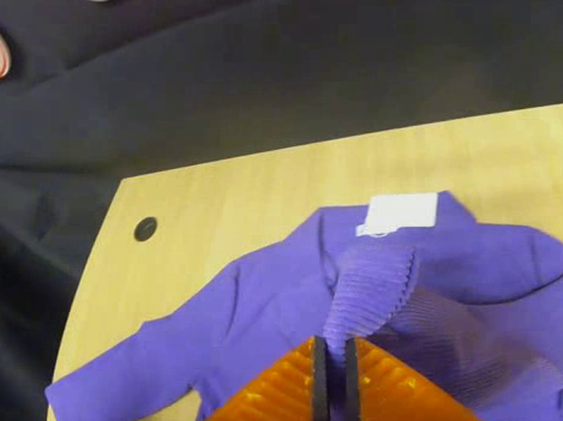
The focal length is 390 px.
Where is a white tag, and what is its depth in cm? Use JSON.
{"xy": [396, 211], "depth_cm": 47.3}
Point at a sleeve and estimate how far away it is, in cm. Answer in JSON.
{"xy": [135, 379], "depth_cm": 40.8}
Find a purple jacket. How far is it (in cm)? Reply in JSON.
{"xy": [466, 292], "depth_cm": 37.3}
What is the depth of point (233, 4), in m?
0.341
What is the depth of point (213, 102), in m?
0.500
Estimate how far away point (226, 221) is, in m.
0.571
